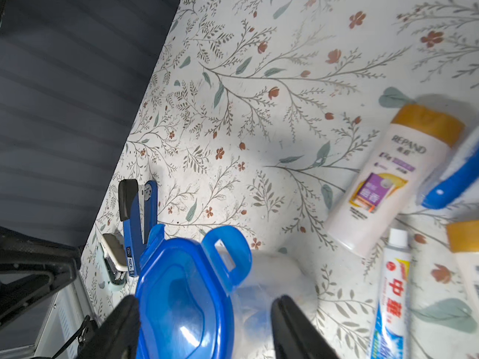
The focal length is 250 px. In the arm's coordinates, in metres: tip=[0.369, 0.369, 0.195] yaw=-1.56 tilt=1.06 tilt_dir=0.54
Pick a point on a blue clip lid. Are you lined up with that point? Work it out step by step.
Blue clip lid: at (186, 281)
Where the gripper would land if it went straight down: (348, 293)
Error right in the image: about -0.050 m
Error up in the image: about 0.009 m
Image right, in the arm's axes = (cos(yaw), sin(yaw)) = (cos(-1.56), sin(-1.56)) = (0.011, -1.000)
Image up, in the arm's axes = (-sin(yaw), cos(yaw)) = (1.000, 0.011)
Move = error right * image right + error up * image up = -0.050 * (0.011, -1.000) + 0.009 * (1.000, 0.011) = (0.008, 0.050) m
Target = tip + move = (0.369, 0.369) + (0.008, 0.050) = (0.377, 0.419) m
Length of the move = sqrt(0.008^2 + 0.050^2) = 0.051 m
Lined up (within 0.02 m)? 0.051 >= 0.02, so no
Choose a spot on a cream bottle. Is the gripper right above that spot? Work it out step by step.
Cream bottle: at (419, 137)
Where the gripper would land if it went straight down: (348, 293)
Error right in the image: about 0.078 m
Error up in the image: about 0.104 m
Image right, in the arm's axes = (cos(yaw), sin(yaw)) = (cos(-1.56), sin(-1.56)) = (0.011, -1.000)
Image up, in the arm's axes = (-sin(yaw), cos(yaw)) = (1.000, 0.011)
Move = error right * image right + error up * image up = 0.078 * (0.011, -1.000) + 0.104 * (1.000, 0.011) = (0.105, -0.077) m
Target = tip + move = (0.369, 0.369) + (0.105, -0.077) = (0.474, 0.292) m
Length of the move = sqrt(0.105^2 + (-0.077)^2) = 0.130 m
Lined up (within 0.02 m)? 0.130 >= 0.02, so no
